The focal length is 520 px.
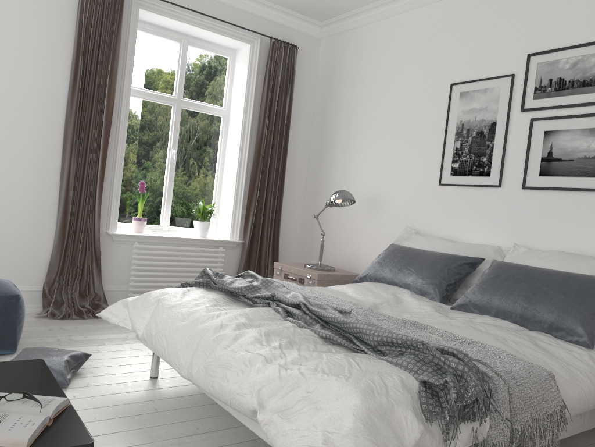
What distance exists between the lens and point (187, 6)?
182 inches

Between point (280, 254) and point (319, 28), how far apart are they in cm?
242

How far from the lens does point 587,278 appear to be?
273 cm

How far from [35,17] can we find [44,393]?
3250 mm

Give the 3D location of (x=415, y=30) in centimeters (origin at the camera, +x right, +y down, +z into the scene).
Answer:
(102, -167, 446)

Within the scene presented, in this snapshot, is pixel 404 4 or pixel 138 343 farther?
pixel 404 4

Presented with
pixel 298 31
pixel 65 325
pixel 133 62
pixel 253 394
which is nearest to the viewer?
pixel 253 394

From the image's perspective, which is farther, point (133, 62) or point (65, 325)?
point (133, 62)

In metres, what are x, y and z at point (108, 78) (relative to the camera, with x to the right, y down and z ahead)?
(-1.55, -1.19, 4.22)

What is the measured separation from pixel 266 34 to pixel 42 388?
4170 mm

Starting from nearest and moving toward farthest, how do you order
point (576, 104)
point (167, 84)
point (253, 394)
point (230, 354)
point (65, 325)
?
point (253, 394) → point (230, 354) → point (576, 104) → point (65, 325) → point (167, 84)

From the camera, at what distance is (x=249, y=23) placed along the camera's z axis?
5015mm

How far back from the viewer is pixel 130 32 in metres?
4.35

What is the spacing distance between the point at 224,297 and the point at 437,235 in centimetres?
200

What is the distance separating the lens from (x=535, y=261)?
313 centimetres

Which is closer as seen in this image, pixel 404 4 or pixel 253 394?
pixel 253 394

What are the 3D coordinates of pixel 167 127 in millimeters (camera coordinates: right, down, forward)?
(-1263, -931, 4989)

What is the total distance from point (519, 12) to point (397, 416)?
3241 millimetres

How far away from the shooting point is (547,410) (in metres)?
1.82

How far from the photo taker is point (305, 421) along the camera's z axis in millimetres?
1557

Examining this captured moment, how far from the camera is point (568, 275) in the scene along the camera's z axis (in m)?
2.80

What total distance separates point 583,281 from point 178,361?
2.10 meters

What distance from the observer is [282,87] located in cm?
516
